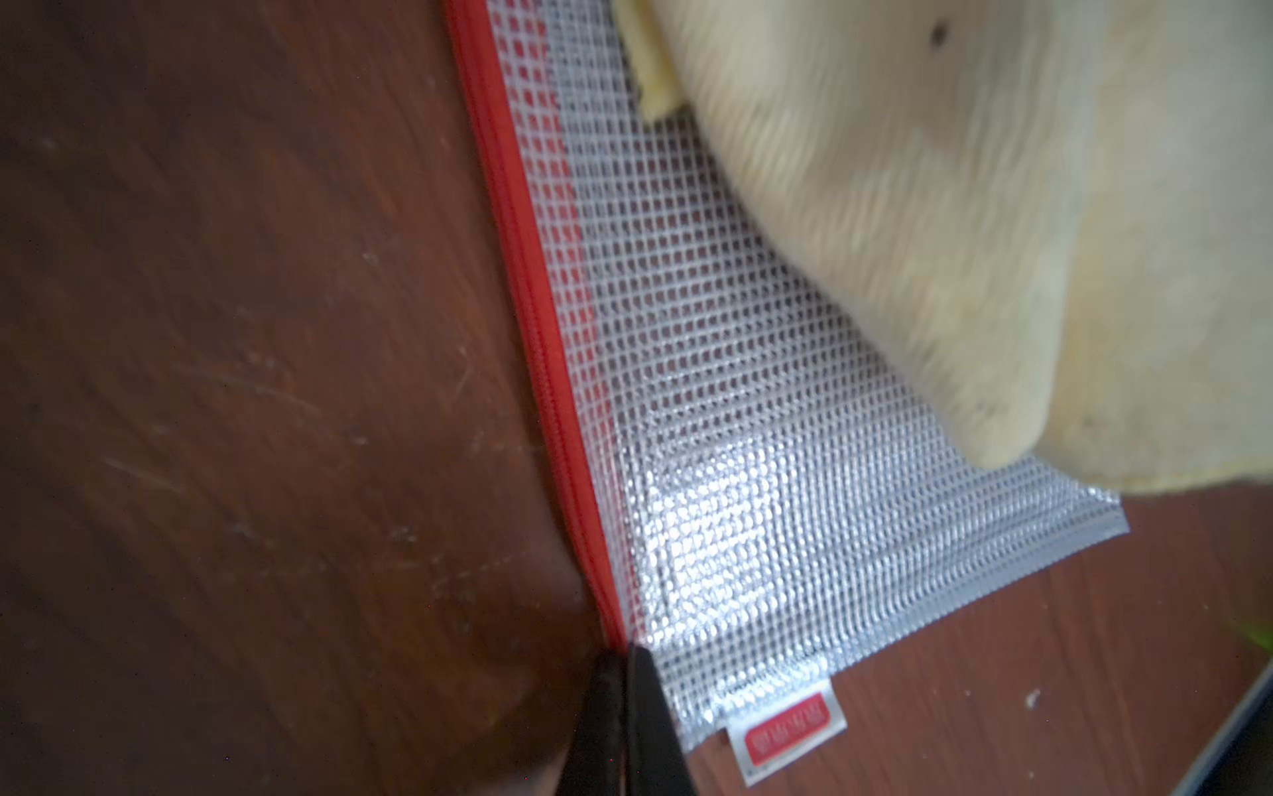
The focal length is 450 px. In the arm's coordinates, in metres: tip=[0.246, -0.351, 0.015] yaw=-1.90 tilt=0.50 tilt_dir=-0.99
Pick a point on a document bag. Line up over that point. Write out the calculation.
Document bag: pixel (756, 483)
Going straight down, the gripper lands at: (627, 649)
Gap right in the picture ≈ 0.029 m
Gap up in the picture ≈ 0.033 m
Picture right, in the arm's axes = (cos(yaw), sin(yaw)) = (cos(-1.90), sin(-1.90)) = (-0.323, -0.946)
Picture up, in the arm's axes = (-sin(yaw), cos(yaw)) = (0.946, -0.323)
Move = gap right × picture right + gap up × picture up = 0.029 × (-0.323, -0.946) + 0.033 × (0.946, -0.323) = (0.022, -0.038) m
Goal = tip + move = (0.246, -0.351) + (0.022, -0.038) = (0.268, -0.389) m
Length of the move = √(0.022² + (-0.038)²) = 0.044 m
Lined up before moving (within 0.02 m)? 0.044 ≥ 0.02, so no
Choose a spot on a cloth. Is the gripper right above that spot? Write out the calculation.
Cloth: pixel (965, 206)
Going straight down, the gripper lands at: (627, 649)
Gap right in the picture ≈ 0.038 m
Gap up in the picture ≈ 0.078 m
Picture right, in the arm's axes = (cos(yaw), sin(yaw)) = (cos(-1.90), sin(-1.90)) = (-0.323, -0.946)
Picture up, in the arm's axes = (-sin(yaw), cos(yaw)) = (0.946, -0.323)
Move = gap right × picture right + gap up × picture up = 0.038 × (-0.323, -0.946) + 0.078 × (0.946, -0.323) = (0.062, -0.061) m
Goal = tip + move = (0.246, -0.351) + (0.062, -0.061) = (0.308, -0.412) m
Length of the move = √(0.062² + (-0.061)²) = 0.087 m
Lined up (within 0.02 m)? 0.087 ≥ 0.02, so no
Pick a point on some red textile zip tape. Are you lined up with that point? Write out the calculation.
Red textile zip tape: pixel (544, 331)
Going straight down, the gripper lands at: (627, 649)
Gap right in the picture ≈ -0.018 m
Gap up in the picture ≈ 0.064 m
Picture right, in the arm's axes = (cos(yaw), sin(yaw)) = (cos(-1.90), sin(-1.90)) = (-0.323, -0.946)
Picture up, in the arm's axes = (-sin(yaw), cos(yaw)) = (0.946, -0.323)
Move = gap right × picture right + gap up × picture up = -0.018 × (-0.323, -0.946) + 0.064 × (0.946, -0.323) = (0.066, -0.004) m
Goal = tip + move = (0.246, -0.351) + (0.066, -0.004) = (0.312, -0.355) m
Length of the move = √(0.066² + (-0.004)²) = 0.066 m
Lined up (within 0.02 m)? 0.066 ≥ 0.02, so no
